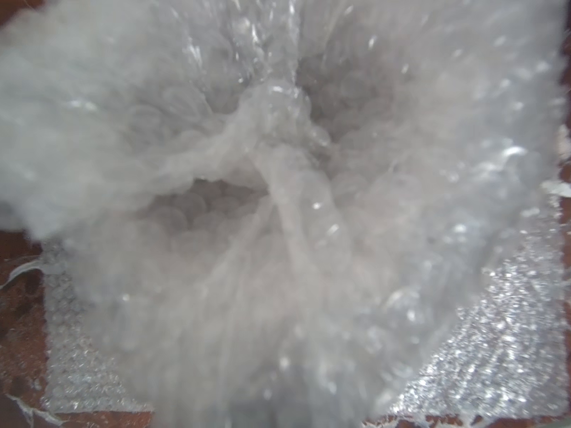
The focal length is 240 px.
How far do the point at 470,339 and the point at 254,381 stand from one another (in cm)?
19.7

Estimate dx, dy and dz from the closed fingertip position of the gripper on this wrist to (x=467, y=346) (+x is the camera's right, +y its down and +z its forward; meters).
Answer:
(0.143, 0.044, 0.095)

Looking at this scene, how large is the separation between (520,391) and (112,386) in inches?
12.56

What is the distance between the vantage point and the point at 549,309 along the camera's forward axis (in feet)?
0.63

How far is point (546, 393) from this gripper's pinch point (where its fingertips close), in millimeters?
235

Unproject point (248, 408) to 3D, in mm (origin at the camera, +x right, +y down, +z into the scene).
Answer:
(-10, 46, 61)

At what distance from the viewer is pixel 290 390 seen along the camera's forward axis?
0.07m

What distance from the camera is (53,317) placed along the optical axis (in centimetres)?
18.9

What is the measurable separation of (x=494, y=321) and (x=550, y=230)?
0.245 feet

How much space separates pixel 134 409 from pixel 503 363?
11.47 inches

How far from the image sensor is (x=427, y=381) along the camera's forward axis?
7.52 inches

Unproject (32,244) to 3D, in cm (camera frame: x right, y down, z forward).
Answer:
(-21.3, 2.4, 18.8)

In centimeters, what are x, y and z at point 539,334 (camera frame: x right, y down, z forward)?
(18.8, 8.4, 19.1)

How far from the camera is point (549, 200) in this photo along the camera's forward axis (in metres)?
0.19

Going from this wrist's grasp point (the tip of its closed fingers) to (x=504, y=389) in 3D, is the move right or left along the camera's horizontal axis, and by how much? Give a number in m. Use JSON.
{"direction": "right", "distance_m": 0.170}

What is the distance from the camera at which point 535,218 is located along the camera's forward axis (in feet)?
0.62

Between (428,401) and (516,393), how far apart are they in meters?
0.07

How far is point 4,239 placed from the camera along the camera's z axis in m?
0.19

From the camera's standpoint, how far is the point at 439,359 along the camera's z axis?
0.19 metres

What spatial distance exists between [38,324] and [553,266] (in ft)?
1.34

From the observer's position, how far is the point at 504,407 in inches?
7.55

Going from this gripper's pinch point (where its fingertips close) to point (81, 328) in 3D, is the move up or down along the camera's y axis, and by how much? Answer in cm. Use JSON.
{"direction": "down", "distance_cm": 3.9}
